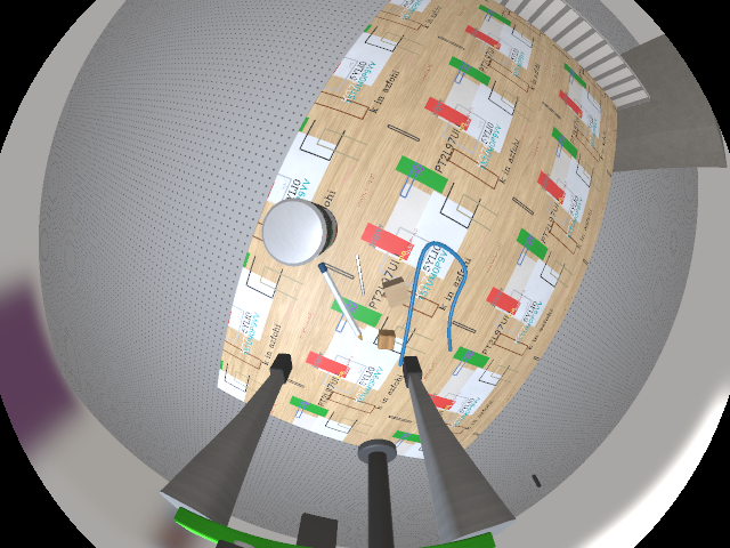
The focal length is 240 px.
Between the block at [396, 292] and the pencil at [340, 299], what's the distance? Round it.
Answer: 0.09 meters
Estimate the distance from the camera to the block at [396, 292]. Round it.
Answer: 0.34 meters
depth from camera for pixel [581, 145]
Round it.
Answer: 0.30 meters
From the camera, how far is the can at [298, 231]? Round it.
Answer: 0.24 meters
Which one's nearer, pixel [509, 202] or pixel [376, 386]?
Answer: pixel [509, 202]
